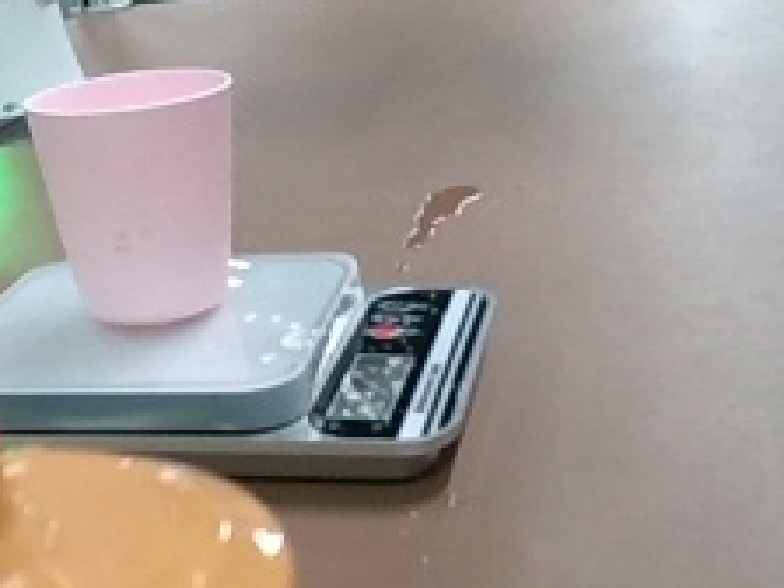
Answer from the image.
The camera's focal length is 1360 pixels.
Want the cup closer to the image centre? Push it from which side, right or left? left
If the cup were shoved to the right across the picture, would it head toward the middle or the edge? the middle
